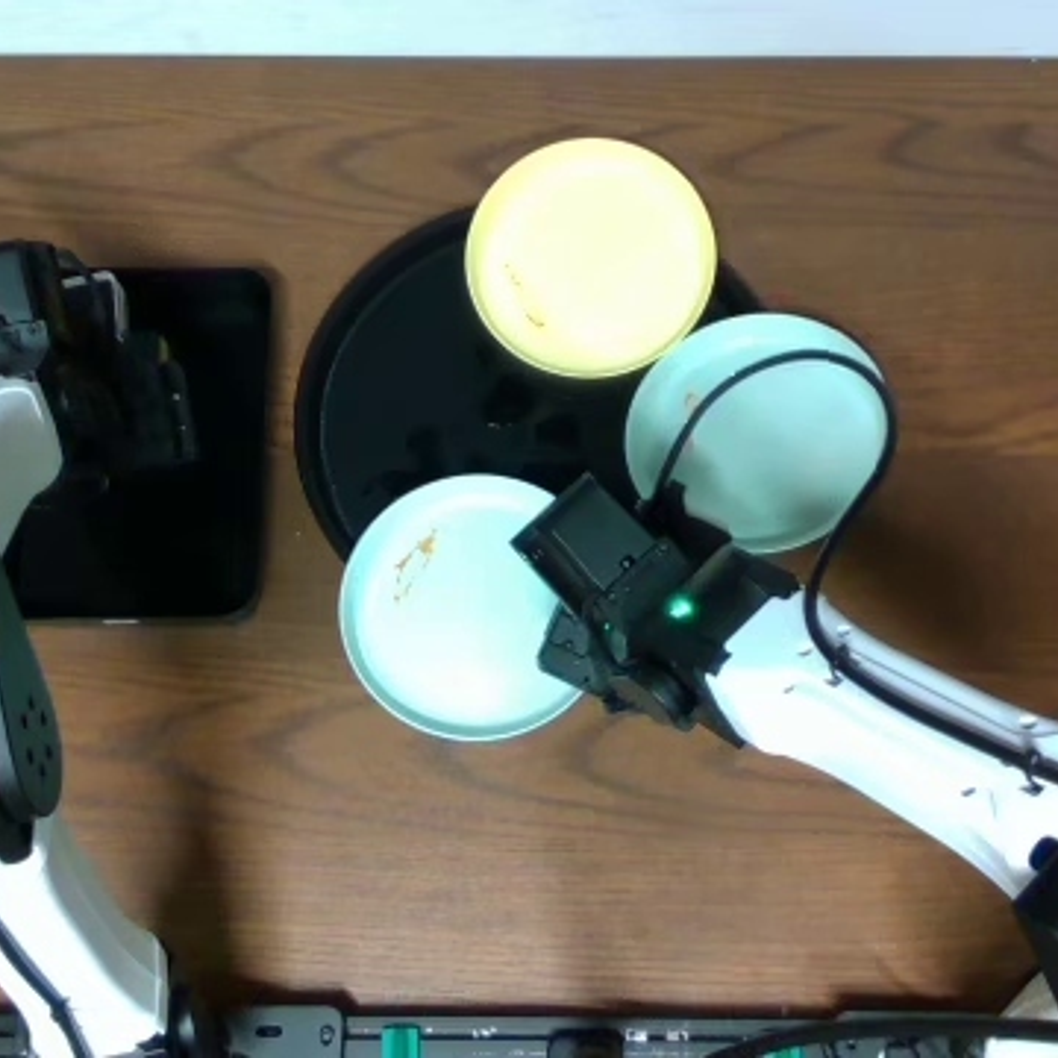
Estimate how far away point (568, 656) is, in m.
0.786
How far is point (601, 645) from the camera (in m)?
0.754
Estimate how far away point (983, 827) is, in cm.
47.4
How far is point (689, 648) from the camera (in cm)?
60.2
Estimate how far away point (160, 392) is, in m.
0.865
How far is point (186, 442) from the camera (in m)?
0.887
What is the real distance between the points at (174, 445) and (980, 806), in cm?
57.3
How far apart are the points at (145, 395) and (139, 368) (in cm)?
1.7
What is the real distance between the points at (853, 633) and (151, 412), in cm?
49.5
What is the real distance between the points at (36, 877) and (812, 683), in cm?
33.0
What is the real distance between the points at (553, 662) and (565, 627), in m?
0.022
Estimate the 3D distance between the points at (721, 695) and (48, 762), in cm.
28.3
